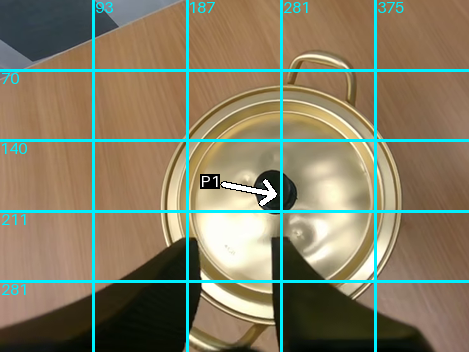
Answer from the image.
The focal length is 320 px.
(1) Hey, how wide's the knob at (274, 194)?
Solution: 2.9cm.
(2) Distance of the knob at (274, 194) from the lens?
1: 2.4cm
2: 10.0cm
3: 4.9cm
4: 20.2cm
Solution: 4
